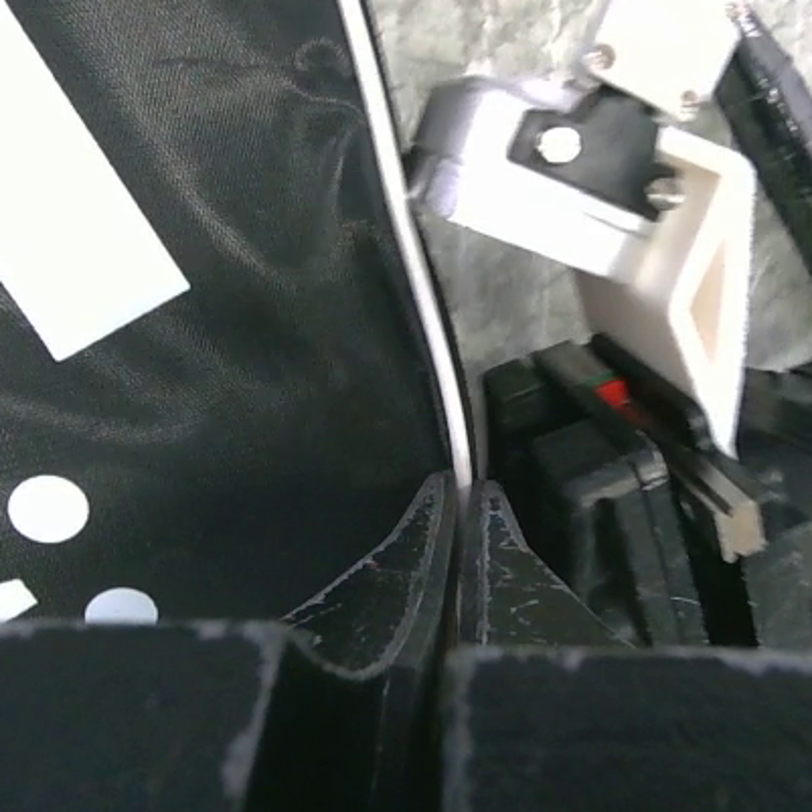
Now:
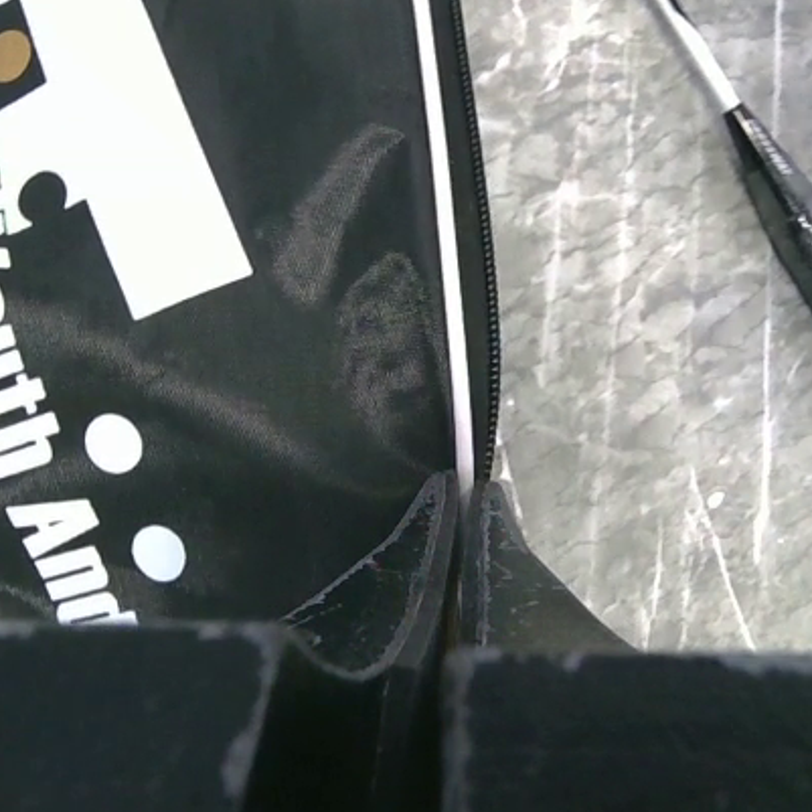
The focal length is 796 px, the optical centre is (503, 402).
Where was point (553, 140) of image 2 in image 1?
[455, 5]
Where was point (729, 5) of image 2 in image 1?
out of view
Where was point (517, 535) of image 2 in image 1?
on the gripper
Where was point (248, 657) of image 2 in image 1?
on the gripper
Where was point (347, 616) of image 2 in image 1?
on the gripper
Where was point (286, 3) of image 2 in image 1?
out of view
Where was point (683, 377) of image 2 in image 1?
hidden
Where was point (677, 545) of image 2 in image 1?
hidden
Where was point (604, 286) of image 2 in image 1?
hidden
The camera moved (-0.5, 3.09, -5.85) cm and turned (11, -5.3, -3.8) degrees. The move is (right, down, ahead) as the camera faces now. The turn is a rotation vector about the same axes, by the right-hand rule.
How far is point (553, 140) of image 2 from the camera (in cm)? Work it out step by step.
Same point in image 1: (455, 5)
Lens distortion: small
Without the rotation = (455, 5) rotated by (-11, 5.3, 3.8) degrees = (549, 181)
Parallax in y = 181 - 140 = 41 px
Pixels from centre = 181 - 402 = -221 px
Depth = (focal length * move down - pixels from centre * move ahead) / parallax = (796 * 3.09 - (-221) * (-5.85)) / 41 = (2459.64 - 1292.85) / 41 = 1166.79 / 41 = 28.5 cm
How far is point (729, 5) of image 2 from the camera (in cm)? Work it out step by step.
Same point in image 1: out of view, so can't triangulate
Estimated depth: about 33.7 cm
